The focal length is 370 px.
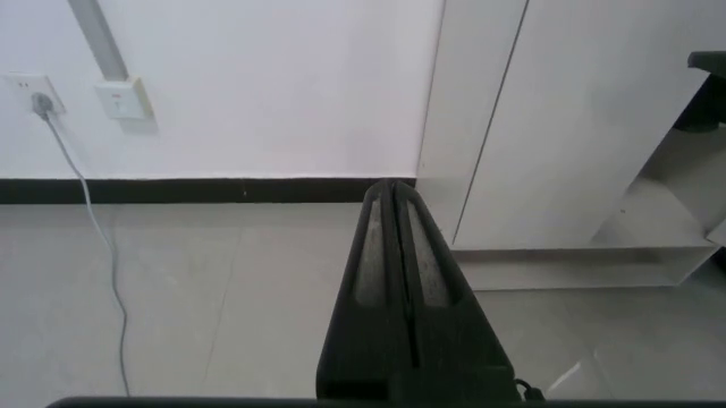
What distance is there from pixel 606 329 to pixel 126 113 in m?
0.889

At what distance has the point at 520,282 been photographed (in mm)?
675

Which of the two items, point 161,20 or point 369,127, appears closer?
point 161,20

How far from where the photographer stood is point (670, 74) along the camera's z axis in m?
0.387

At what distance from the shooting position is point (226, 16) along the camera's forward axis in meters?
0.538

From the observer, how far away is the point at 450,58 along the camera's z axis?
51.6cm

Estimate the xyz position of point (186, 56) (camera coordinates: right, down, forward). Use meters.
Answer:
(-0.270, -0.238, 0.569)

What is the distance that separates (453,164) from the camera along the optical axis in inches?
20.68

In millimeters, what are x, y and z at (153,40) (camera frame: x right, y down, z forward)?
(-311, -255, 551)

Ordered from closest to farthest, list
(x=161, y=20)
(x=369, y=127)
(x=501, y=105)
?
(x=501, y=105) → (x=161, y=20) → (x=369, y=127)

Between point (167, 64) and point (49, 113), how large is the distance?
0.229 m

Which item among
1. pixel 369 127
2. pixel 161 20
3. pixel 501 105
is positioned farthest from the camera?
pixel 369 127

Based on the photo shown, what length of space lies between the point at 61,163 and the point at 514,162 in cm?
76.8

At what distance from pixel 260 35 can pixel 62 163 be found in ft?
1.464

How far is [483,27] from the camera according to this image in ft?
1.324

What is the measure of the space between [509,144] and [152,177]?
635 mm

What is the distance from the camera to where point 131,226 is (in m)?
0.710

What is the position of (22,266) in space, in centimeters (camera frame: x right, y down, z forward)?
(-59.4, 10.0, 64.4)

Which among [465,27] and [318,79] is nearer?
[465,27]

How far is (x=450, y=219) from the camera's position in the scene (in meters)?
0.541

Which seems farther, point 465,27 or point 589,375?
point 589,375

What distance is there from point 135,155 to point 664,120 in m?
0.805

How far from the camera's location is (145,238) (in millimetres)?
693
